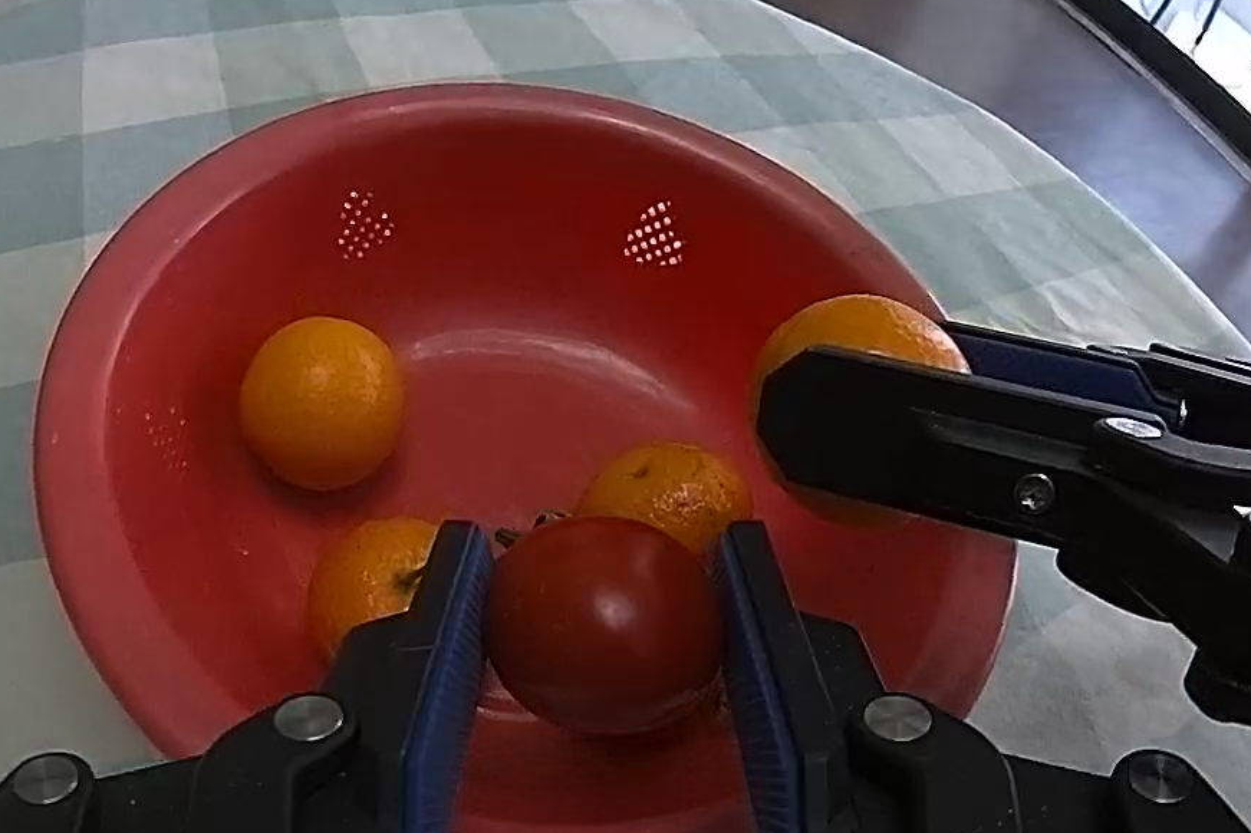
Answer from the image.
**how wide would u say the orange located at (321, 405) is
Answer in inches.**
~1.4 inches

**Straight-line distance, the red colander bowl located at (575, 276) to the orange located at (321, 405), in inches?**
~3.5 inches

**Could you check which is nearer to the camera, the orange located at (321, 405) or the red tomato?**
the red tomato

